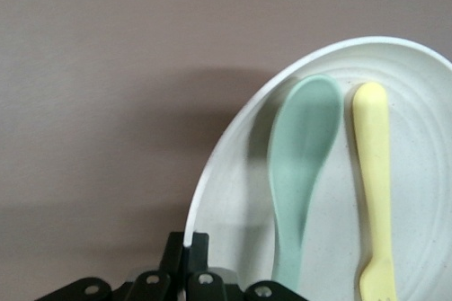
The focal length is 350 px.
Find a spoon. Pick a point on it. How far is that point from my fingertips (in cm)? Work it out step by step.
Where the fingertips would meet: pixel (187, 266), depth: about 16.4 cm
Spoon: pixel (302, 158), depth: about 18.6 cm
Forward = object depth - fingertip depth = 18.6 - 16.4 = 2.2 cm
Right of the fingertips: about 6.0 cm
Down from the fingertips: about -5.0 cm
Distance = sqrt(forward^2 + right^2 + down^2) = sqrt(2.2^2 + 6.0^2 + (-5.0)^2) = 8.1 cm
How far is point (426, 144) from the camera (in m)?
0.205
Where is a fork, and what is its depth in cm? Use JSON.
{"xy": [373, 177], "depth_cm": 19.8}
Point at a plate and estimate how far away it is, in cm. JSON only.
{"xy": [431, 184], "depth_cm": 21.1}
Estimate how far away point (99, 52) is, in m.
0.235
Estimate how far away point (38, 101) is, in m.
0.231
